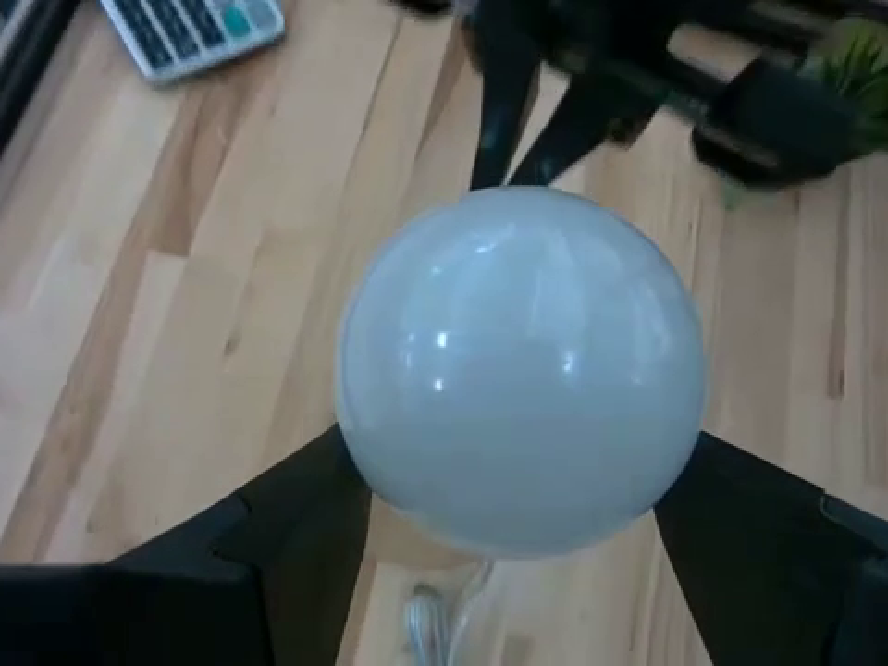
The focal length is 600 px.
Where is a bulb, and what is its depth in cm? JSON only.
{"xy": [522, 367], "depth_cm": 8.0}
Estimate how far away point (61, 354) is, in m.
0.403
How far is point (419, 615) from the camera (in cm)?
37.3
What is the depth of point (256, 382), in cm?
41.4
